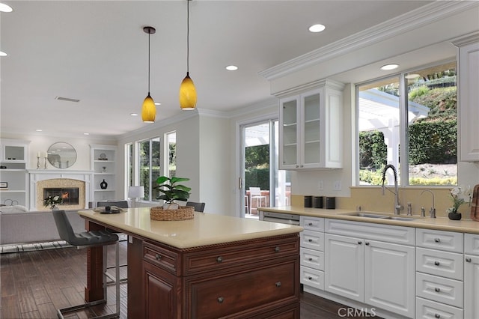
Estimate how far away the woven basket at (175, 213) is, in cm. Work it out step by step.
Endpoints: (150, 213), (194, 213)
Real span ~ 34.3 cm
Apparent span = 194 - 150 = 44 px
Focal length ~ 350 px
Depth = focal length * real span / apparent span = 350 * 34.3 / 44 = 272.8 cm
